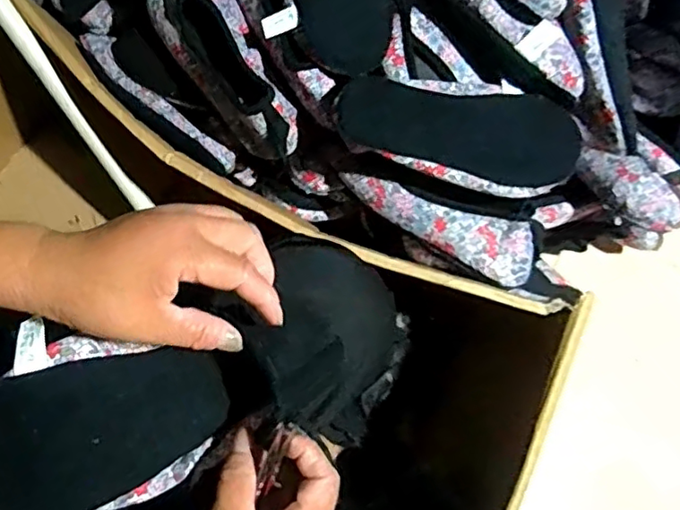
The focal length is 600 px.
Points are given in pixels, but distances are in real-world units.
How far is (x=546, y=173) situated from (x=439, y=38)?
0.559 ft

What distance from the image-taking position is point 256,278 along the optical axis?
337mm

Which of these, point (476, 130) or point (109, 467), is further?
point (476, 130)

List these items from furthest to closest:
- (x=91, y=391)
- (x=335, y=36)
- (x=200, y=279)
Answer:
(x=335, y=36)
(x=91, y=391)
(x=200, y=279)

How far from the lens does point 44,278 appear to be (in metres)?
0.299

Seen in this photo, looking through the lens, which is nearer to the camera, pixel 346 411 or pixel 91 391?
pixel 91 391

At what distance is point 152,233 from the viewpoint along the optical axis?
1.053 feet

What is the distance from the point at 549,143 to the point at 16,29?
0.570m

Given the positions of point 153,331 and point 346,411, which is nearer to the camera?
point 153,331

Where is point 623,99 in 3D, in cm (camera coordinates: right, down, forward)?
(27.5, -15.8, 64.6)

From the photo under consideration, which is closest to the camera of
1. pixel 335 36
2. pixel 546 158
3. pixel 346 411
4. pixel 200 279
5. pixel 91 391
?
pixel 200 279

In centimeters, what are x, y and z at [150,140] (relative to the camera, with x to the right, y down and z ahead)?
(-20.0, -12.0, 59.6)

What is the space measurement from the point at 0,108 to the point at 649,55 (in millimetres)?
875

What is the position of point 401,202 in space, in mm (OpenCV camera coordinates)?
(58, -55, 627)

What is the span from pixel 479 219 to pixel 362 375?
0.241 metres

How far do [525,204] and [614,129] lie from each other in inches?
4.57

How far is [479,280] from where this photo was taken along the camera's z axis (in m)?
0.638

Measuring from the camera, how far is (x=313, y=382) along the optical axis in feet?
1.272

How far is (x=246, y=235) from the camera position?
13.78 inches

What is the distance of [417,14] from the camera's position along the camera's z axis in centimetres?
60.1

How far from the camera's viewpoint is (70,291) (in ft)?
0.979

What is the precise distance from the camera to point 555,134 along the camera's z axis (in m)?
0.642
